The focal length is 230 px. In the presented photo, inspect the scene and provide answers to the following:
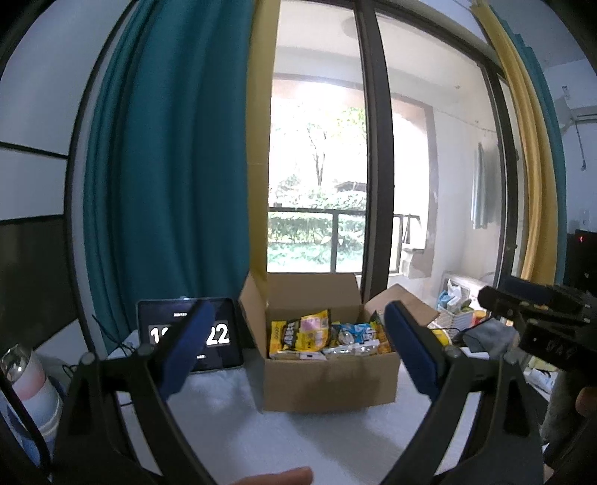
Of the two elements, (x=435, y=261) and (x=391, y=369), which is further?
(x=435, y=261)

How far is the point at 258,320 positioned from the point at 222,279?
5.51 inches

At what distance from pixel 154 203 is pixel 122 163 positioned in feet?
0.465

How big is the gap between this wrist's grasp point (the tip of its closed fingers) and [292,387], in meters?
0.305

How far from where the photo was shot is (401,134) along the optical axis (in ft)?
6.498

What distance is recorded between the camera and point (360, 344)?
0.372 meters

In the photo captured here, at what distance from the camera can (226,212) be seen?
47.3 cm

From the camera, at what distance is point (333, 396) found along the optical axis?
345mm

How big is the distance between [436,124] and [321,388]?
2.493 m

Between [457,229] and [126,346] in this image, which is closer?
[126,346]

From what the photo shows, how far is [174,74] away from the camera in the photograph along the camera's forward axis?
387 millimetres

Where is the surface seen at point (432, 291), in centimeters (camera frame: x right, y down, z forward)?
(152.1, 57.0, 220.9)

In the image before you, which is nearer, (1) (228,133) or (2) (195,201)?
(1) (228,133)

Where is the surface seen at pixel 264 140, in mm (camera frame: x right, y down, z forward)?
(-71, -220, 462)

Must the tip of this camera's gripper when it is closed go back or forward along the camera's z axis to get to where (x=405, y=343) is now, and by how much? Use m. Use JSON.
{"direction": "back", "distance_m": 0.043}

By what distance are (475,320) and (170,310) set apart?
35.86 inches

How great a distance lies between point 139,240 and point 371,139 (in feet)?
2.370

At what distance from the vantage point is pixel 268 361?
347 millimetres

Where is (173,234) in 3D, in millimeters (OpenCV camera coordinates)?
(-282, -15, 467)

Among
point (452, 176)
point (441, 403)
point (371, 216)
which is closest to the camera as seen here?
point (441, 403)

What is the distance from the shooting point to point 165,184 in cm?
43.8

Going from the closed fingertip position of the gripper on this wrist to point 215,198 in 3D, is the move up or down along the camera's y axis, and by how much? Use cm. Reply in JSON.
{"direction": "up", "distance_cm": 12.6}

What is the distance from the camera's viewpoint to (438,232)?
209.9 centimetres

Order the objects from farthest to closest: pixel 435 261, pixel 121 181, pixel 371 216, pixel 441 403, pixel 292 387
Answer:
pixel 435 261 → pixel 371 216 → pixel 121 181 → pixel 292 387 → pixel 441 403

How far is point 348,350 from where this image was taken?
371mm

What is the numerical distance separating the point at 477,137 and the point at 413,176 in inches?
32.58

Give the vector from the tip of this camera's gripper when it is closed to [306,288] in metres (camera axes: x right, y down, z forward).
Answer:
(0.028, 0.098, 0.497)
